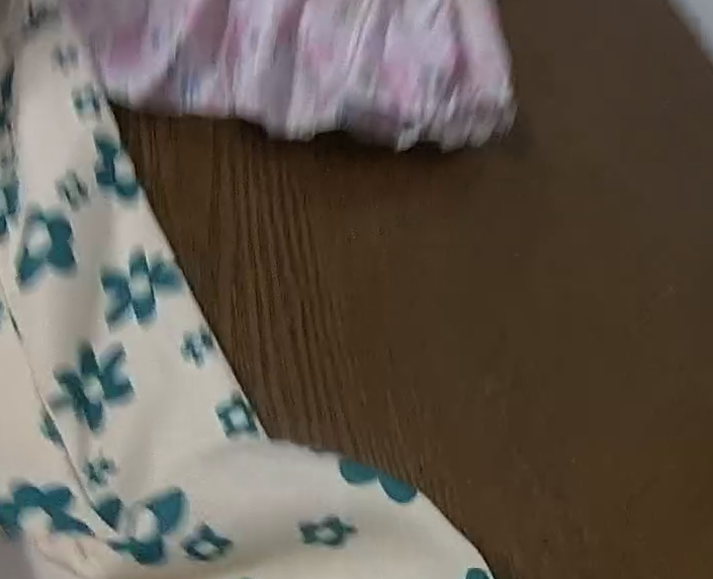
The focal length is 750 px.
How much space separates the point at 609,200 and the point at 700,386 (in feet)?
0.350

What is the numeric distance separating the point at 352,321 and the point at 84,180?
120mm

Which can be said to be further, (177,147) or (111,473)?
(177,147)

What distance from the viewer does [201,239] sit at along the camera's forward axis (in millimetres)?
306

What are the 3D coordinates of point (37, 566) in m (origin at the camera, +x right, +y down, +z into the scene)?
(-0.104, 0.081, 0.214)

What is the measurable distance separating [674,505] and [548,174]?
174mm

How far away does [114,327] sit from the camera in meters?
0.266

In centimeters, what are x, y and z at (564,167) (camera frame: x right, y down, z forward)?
(10.4, -6.4, 37.5)

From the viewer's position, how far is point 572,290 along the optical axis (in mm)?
332

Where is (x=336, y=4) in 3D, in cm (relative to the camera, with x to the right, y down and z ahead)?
(-1.3, -12.7, 32.4)

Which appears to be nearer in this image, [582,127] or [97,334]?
[97,334]

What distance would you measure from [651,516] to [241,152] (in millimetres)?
234

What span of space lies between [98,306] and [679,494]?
0.241 metres

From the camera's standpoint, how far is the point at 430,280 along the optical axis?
12.54 inches

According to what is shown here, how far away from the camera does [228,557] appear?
21.0 cm

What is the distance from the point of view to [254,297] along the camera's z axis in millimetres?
296

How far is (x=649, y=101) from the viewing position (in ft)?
1.403

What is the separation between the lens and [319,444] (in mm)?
268

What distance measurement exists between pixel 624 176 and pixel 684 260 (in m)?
0.056

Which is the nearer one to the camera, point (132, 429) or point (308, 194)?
point (132, 429)

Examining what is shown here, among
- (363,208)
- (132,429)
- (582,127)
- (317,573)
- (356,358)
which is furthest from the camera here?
(582,127)

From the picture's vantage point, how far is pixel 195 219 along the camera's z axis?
311 millimetres

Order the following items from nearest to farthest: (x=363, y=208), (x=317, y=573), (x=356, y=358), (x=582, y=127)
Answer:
(x=317, y=573)
(x=356, y=358)
(x=363, y=208)
(x=582, y=127)
